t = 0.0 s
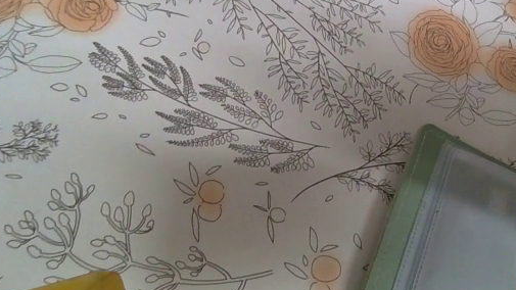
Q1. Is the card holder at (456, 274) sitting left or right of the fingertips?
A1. right

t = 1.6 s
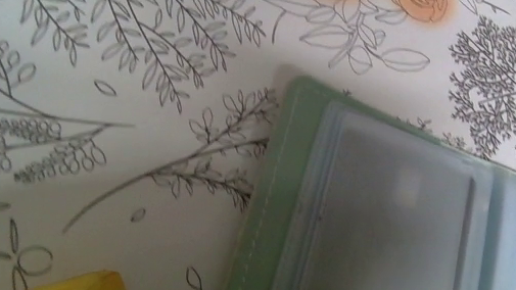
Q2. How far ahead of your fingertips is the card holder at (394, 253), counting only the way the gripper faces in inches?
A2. 0.9in

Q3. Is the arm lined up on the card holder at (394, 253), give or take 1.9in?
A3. yes

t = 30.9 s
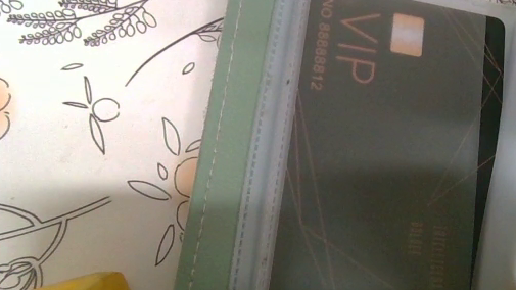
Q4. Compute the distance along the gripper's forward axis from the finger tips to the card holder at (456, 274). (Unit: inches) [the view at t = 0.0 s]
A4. 2.2in

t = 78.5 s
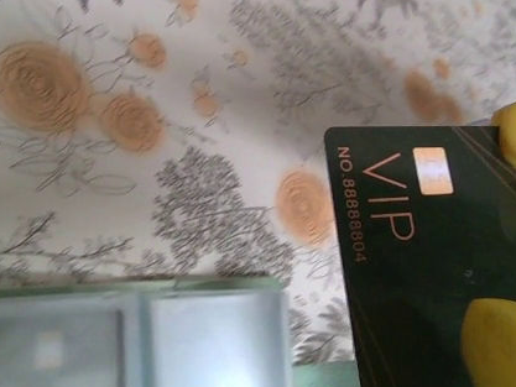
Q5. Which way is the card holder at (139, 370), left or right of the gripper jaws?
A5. left

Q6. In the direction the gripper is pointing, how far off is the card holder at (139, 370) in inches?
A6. 2.0in

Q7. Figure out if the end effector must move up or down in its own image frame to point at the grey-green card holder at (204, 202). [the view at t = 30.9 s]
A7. up

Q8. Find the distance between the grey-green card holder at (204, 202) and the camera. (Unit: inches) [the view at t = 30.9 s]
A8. 3.7in

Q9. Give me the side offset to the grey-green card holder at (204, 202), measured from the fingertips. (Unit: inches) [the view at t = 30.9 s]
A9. left 1.1in

